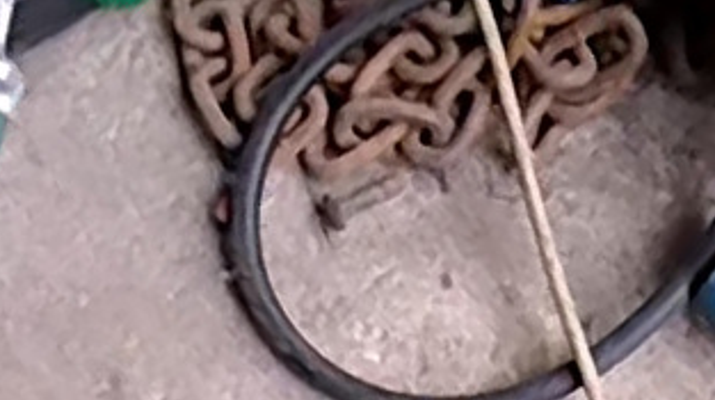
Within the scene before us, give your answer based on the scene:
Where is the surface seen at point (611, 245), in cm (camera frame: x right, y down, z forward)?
(12.0, 2.2, 63.4)

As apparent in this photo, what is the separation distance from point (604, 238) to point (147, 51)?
0.245m

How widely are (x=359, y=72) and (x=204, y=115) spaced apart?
0.254ft

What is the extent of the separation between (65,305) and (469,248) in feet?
0.630

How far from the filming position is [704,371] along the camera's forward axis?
0.608 meters

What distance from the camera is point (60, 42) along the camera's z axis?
2.255 feet

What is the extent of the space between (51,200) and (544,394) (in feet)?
0.834

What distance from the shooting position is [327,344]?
620 millimetres

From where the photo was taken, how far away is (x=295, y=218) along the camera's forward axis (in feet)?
2.116

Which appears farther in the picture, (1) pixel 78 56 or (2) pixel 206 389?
(1) pixel 78 56

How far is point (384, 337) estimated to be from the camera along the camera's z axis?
0.621m

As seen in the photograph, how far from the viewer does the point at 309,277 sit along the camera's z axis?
633mm

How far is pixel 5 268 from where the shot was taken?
0.645 m

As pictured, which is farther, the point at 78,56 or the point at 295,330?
the point at 78,56

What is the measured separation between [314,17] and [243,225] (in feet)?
0.372

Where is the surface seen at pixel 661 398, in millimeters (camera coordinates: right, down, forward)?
(139, 91, 606)

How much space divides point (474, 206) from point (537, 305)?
0.057m

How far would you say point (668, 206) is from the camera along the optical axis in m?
0.640

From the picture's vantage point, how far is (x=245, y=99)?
0.648 meters

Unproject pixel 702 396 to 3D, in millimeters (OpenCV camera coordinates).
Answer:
(158, 90, 605)
